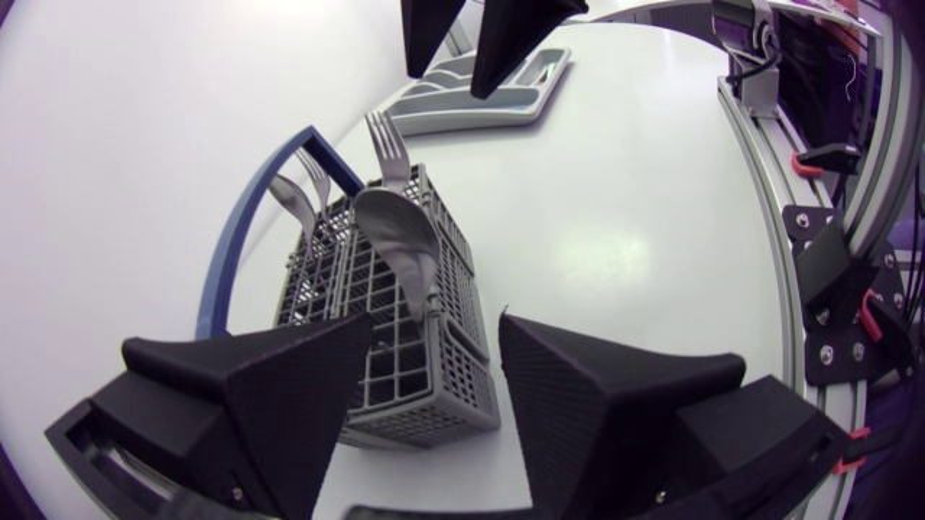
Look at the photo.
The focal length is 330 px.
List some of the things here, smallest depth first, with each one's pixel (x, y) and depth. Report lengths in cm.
1. metal spoon: [398, 230], 16.2 cm
2. gray cutlery basket: [427, 384], 16.3 cm
3. metal spoon: [285, 191], 22.2 cm
4. gray cutlery tray: [441, 100], 61.5 cm

